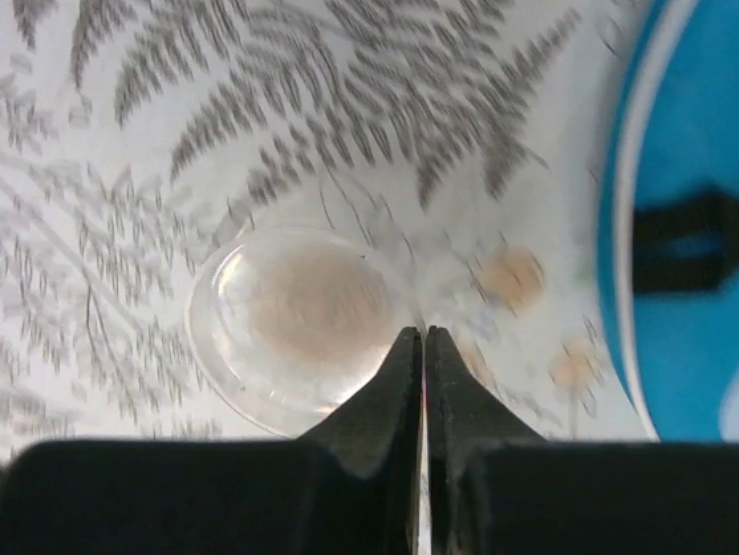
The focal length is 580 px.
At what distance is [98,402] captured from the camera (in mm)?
194

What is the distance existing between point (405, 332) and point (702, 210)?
0.244ft

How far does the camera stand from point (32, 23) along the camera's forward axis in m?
0.14

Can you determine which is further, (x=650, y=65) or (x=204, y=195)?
(x=204, y=195)

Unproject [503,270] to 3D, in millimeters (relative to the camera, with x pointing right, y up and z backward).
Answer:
(38, 2, -161)

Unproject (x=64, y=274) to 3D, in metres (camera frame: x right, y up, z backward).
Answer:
(-0.087, 0.001, -0.174)

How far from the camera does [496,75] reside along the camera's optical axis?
13.9 centimetres

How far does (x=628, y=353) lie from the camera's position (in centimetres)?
14.6

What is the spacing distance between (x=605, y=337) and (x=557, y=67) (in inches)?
3.19

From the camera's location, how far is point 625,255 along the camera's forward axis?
0.13 metres

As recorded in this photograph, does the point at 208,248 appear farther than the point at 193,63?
Yes

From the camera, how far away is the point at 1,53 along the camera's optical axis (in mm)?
148

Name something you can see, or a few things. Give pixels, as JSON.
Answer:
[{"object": "clear round lid", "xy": [292, 324]}]

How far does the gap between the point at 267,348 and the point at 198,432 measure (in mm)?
42

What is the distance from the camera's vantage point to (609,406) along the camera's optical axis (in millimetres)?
179

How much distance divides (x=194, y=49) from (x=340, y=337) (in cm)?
8.7

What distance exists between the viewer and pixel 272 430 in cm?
19.4

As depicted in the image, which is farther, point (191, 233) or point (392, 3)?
point (191, 233)
